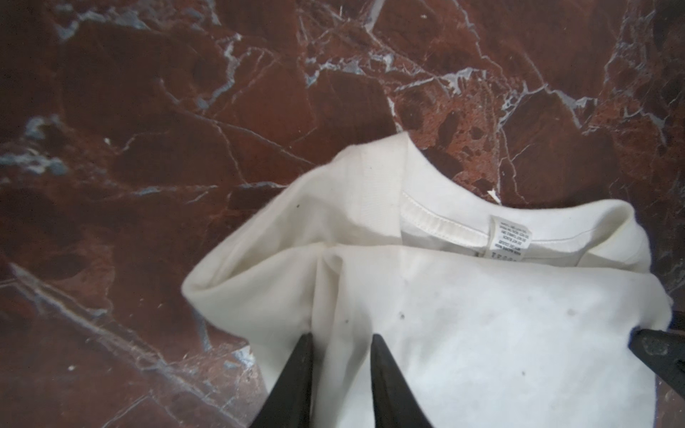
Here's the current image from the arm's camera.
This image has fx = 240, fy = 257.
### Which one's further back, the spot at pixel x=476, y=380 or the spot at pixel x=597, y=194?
the spot at pixel x=597, y=194

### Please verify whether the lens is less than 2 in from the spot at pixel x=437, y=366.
nope

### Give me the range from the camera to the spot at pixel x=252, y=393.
4.4 in

